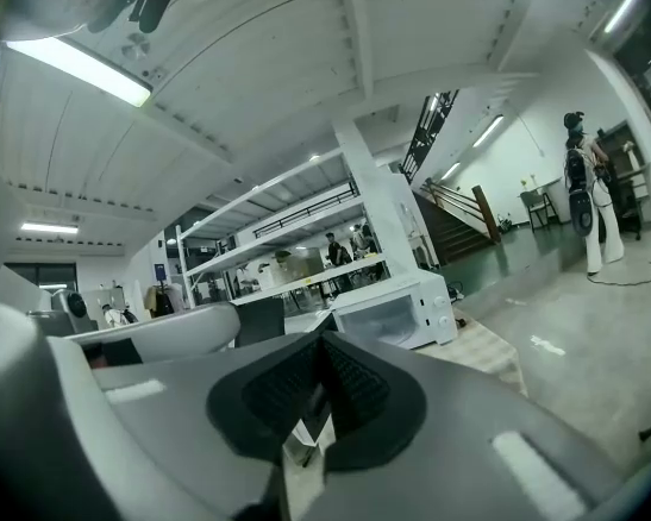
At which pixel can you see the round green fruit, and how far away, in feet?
There isn't a round green fruit in this view.
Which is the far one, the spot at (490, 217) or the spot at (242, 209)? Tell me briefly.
I think the spot at (490, 217).
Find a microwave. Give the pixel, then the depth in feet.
(395, 312), 2.7 feet
